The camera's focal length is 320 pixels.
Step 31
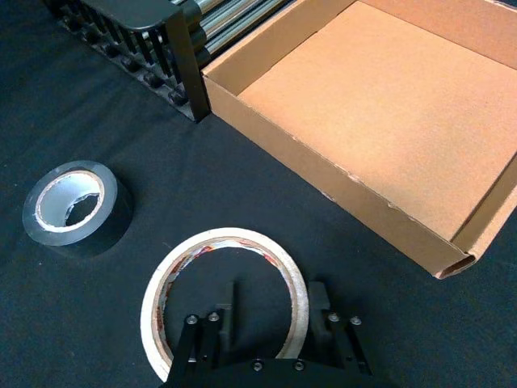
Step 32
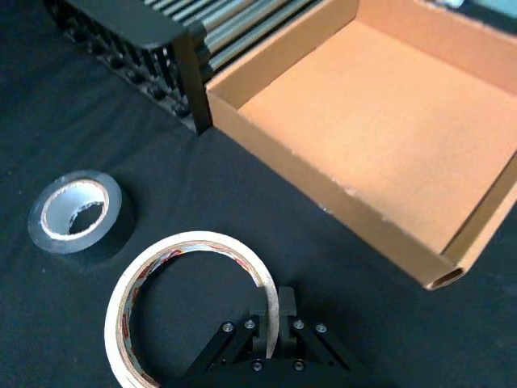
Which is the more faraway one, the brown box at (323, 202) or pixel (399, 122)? pixel (399, 122)
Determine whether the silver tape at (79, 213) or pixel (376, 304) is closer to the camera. pixel (376, 304)
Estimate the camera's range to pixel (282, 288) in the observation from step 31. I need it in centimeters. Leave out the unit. 19
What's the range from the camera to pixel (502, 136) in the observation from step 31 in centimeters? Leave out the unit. 23
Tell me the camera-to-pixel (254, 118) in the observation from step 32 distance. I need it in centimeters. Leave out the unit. 26
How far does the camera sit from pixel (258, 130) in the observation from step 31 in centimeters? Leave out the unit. 22
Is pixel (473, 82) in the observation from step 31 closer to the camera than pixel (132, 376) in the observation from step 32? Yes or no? no
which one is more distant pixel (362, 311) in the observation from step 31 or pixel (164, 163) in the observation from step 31 pixel (164, 163) in the observation from step 31
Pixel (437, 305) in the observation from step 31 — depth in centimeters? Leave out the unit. 18
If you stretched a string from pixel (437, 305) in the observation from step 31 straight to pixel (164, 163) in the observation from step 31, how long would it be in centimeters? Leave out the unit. 20
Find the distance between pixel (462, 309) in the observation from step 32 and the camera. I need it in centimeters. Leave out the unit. 19
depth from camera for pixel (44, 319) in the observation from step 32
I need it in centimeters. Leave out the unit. 19
